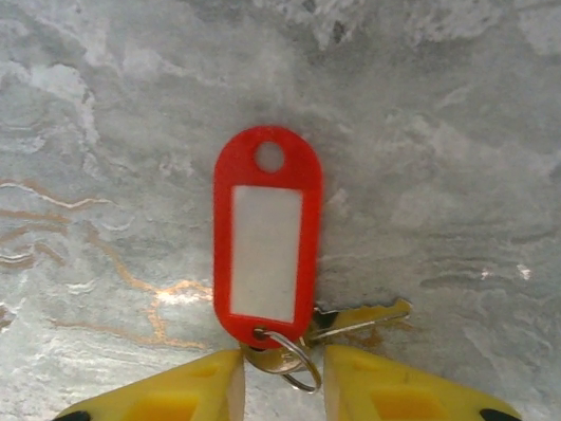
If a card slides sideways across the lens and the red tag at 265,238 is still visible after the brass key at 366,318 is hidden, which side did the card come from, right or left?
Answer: Right.
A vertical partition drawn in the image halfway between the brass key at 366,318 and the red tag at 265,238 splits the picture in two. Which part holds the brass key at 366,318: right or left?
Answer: Right.
